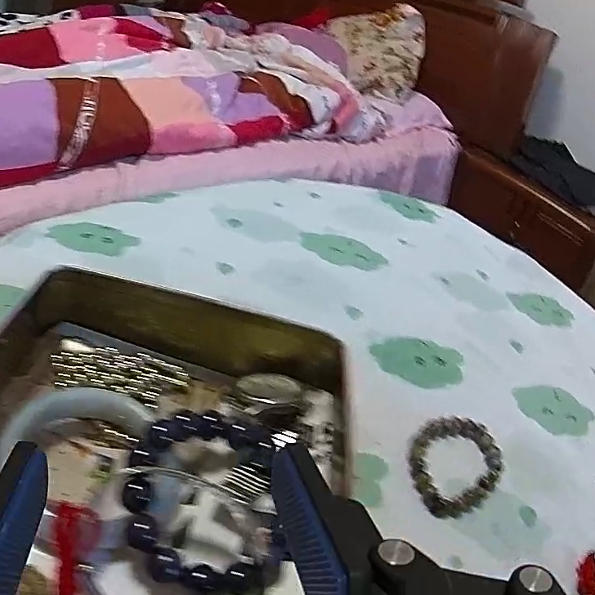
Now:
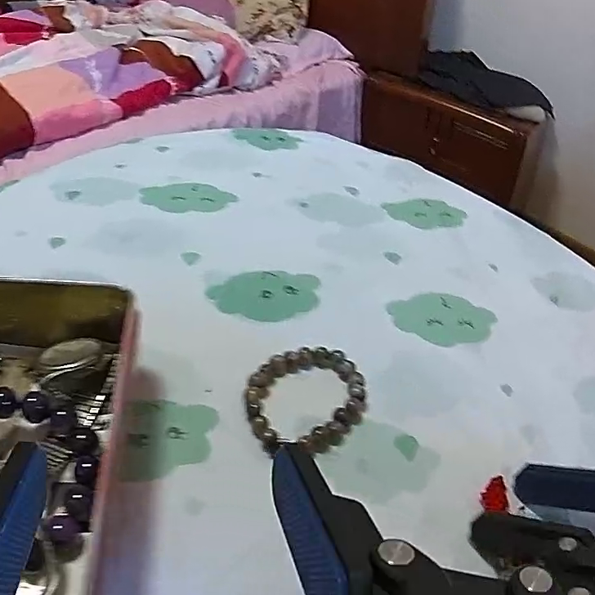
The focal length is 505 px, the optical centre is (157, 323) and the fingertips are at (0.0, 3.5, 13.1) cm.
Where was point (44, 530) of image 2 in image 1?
[253, 557]
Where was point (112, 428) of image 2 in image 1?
[344, 470]
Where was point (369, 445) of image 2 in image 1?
[500, 511]
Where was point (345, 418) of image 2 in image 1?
[487, 485]
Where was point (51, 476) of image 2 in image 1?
[245, 502]
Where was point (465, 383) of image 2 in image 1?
[569, 469]
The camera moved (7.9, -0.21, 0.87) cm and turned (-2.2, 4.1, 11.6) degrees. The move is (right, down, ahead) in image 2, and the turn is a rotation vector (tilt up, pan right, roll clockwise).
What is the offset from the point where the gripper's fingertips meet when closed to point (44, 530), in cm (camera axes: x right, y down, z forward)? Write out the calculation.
Match in image 1: (253, 557)
Lens distortion: too large to triangulate
Depth by eye ≈ 16.6 cm
Right of the camera ≈ -4.0 cm
Down from the camera ≈ 7.4 cm
Offset = (right, down, depth) − fingertips = (-4.0, 7.4, 16.6) − (0.0, 3.5, 13.1) = (-4.0, 3.9, 3.5) cm
Between the fingers? no
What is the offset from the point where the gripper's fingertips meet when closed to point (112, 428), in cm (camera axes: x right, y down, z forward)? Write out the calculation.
Match in image 1: (344, 470)
Lens distortion: too large to triangulate
Depth by eye ≈ 16.0 cm
Right of the camera = (x − centre x) × depth / focal length = (112 − 157) × 16.0 / 505 = -1.4 cm
Down from the camera = (y − centre y) × depth / focal length = (428 − 323) × 16.0 / 505 = 3.3 cm
Offset = (right, down, depth) − fingertips = (-1.4, 3.3, 16.0) − (0.0, 3.5, 13.1) = (-1.4, -0.2, 2.9) cm
Between the fingers? no
